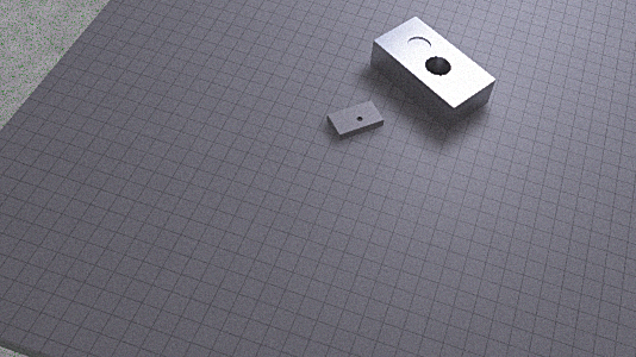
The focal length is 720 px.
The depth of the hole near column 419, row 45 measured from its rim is 0.5 centimeters.
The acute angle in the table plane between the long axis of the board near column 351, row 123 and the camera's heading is 62 degrees.
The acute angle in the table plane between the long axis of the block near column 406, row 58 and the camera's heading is 43 degrees.
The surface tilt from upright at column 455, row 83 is 90 degrees.
